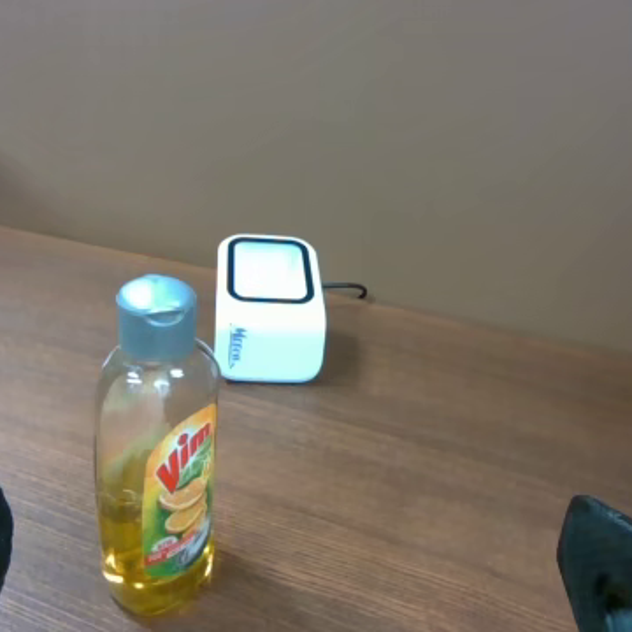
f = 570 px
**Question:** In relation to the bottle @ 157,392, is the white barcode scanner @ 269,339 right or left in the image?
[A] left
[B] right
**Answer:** B

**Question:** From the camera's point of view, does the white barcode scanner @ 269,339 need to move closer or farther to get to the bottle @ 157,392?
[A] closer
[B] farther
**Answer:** A

